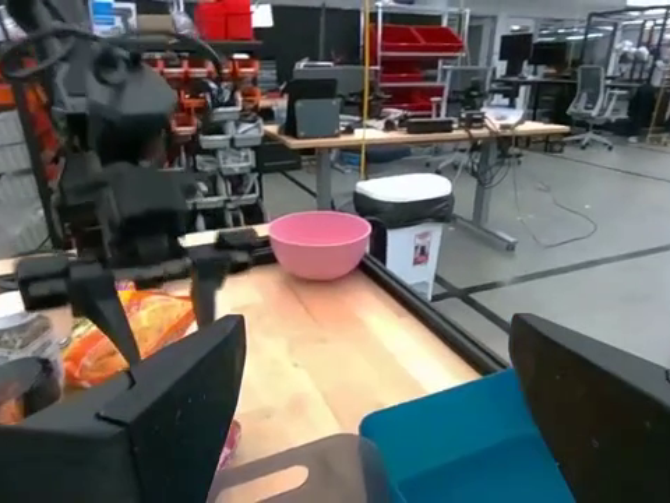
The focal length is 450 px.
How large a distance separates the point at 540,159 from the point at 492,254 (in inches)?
115.27

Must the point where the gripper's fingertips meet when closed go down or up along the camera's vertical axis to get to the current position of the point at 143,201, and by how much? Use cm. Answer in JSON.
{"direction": "up", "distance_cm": 5.4}

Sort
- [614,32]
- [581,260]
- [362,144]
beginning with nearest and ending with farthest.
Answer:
1. [362,144]
2. [581,260]
3. [614,32]

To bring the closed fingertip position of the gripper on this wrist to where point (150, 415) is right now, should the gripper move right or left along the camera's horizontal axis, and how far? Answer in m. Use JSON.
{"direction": "left", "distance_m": 0.036}

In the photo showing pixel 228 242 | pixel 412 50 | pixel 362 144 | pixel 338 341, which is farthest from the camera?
pixel 412 50

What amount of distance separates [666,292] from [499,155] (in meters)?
1.247

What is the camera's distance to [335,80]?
221.4cm

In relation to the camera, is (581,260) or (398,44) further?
(398,44)

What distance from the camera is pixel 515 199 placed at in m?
3.892

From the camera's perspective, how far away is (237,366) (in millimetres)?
100

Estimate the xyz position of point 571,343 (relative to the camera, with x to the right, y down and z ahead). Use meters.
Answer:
(0.045, 0.018, 0.087)

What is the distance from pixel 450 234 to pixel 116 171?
119.04 inches

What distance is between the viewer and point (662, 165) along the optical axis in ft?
16.290

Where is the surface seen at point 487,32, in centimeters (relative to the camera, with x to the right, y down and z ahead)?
(176.0, -251.6, 520.7)

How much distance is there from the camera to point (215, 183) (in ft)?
7.380

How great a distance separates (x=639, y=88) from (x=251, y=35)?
17.250 feet

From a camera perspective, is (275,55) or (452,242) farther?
(275,55)

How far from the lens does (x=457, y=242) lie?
9.928ft

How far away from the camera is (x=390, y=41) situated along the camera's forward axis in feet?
14.863

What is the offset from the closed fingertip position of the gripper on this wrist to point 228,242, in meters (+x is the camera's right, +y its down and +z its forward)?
(-0.100, -0.027, 0.274)

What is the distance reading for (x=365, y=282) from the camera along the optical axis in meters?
0.652

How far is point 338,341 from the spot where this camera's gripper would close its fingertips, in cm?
41.8

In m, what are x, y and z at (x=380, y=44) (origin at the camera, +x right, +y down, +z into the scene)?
(0.449, -2.058, 4.495)

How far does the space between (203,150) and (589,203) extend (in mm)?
3202

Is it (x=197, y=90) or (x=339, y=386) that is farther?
(x=197, y=90)

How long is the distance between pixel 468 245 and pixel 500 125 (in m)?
0.778

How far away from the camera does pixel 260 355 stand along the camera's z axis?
49.3cm
